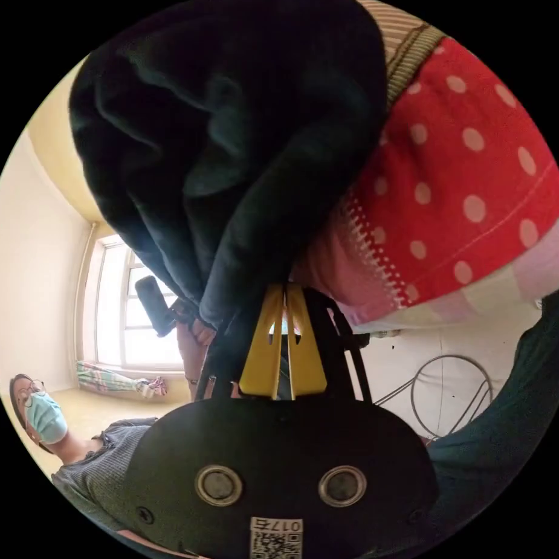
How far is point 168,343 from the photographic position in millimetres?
2071

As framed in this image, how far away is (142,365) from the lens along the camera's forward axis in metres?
1.830

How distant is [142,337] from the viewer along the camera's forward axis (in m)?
1.999

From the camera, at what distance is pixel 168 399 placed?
1631 mm

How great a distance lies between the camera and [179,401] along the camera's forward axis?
5.485 feet

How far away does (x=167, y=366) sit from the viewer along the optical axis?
76.80 inches

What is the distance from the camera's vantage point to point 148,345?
1978 mm

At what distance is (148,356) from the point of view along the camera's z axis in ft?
6.298

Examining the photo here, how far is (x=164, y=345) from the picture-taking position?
6.723ft
